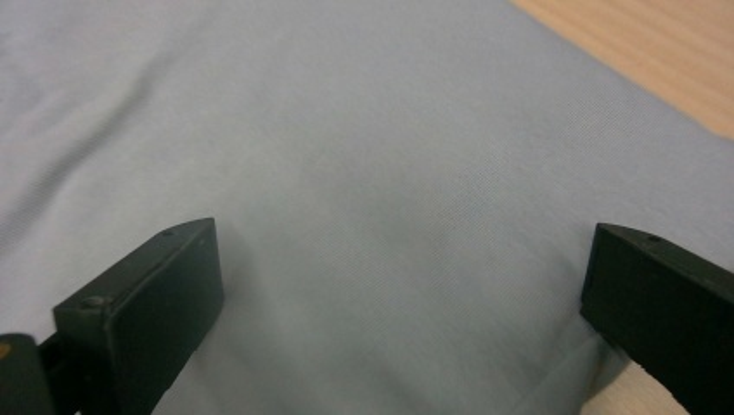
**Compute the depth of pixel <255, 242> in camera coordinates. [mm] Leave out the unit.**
106

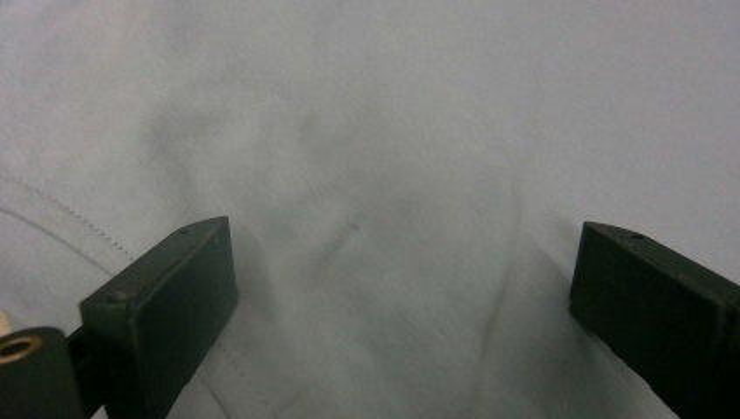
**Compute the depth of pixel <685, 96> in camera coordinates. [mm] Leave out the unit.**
134

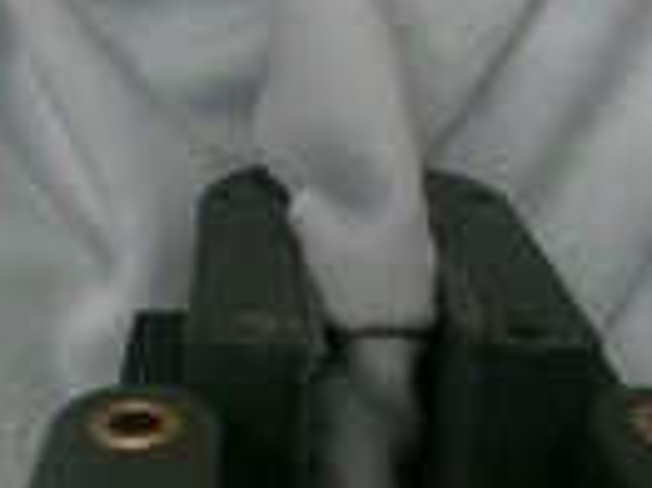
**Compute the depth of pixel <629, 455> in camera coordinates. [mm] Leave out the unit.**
70

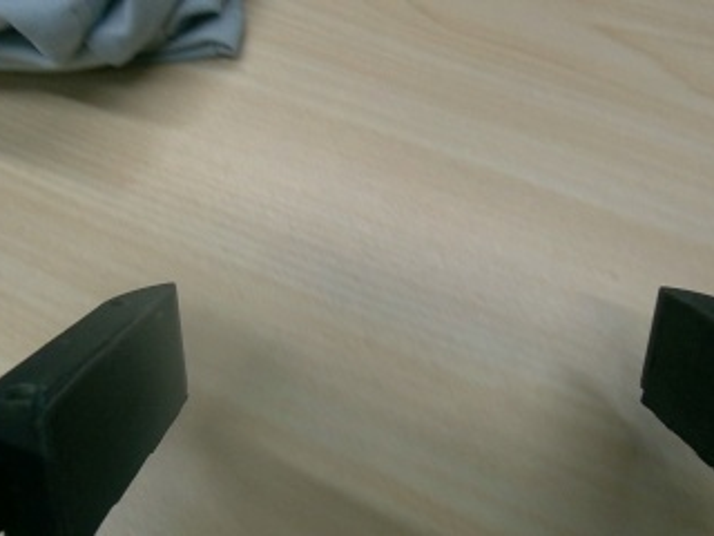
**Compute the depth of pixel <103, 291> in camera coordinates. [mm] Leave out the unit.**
117

